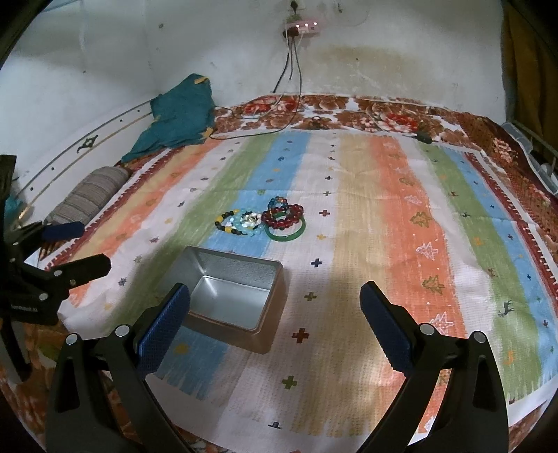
Comparing how far the spot at (240, 120) and the spot at (257, 153) are from the camera, the farther is the spot at (240, 120).
Comparing how far the spot at (385, 254) and the spot at (434, 95) are from the camera, the farther is the spot at (434, 95).
Comparing how far the spot at (263, 186) and the spot at (309, 114) are from the camera, the farther is the spot at (309, 114).
The estimated depth of the spot at (408, 276) from the camera is 26.8 cm.
